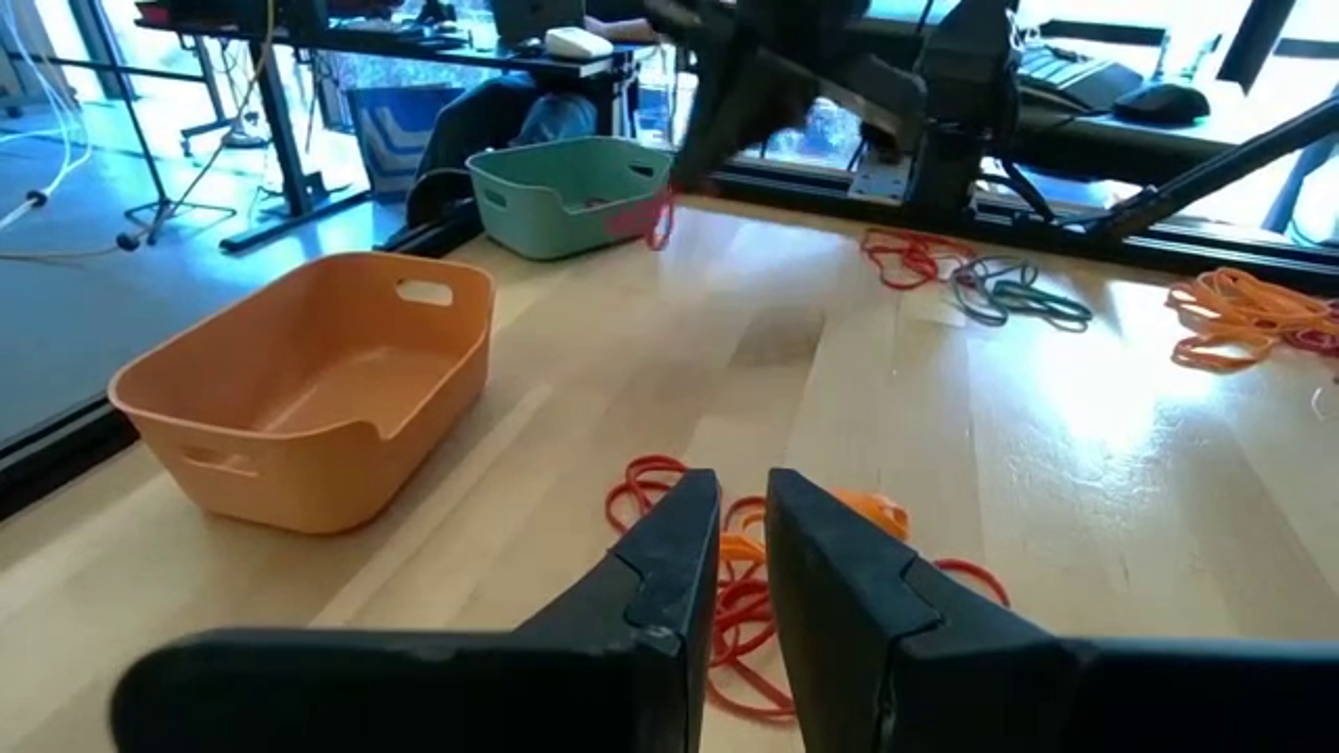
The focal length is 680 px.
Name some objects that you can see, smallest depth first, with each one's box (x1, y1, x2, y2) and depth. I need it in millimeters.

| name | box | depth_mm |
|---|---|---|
| orange cord | [605, 454, 1011, 724] | 243 |
| red cord | [605, 454, 686, 533] | 302 |
| orange plastic basket | [109, 253, 494, 533] | 337 |
| green plastic basket | [467, 138, 672, 261] | 482 |
| orange cord | [1165, 268, 1339, 372] | 488 |
| dark green cord | [950, 255, 1094, 330] | 513 |
| red cord | [644, 186, 676, 251] | 560 |
| red cord | [860, 228, 975, 291] | 567 |
| black computer mouse | [1113, 82, 1211, 126] | 791 |
| black desk | [1013, 82, 1274, 184] | 798 |
| white computer mouse | [544, 27, 613, 61] | 1825 |
| black desk | [136, 19, 653, 253] | 2652 |
| blue plastic crate | [347, 86, 462, 203] | 2763 |

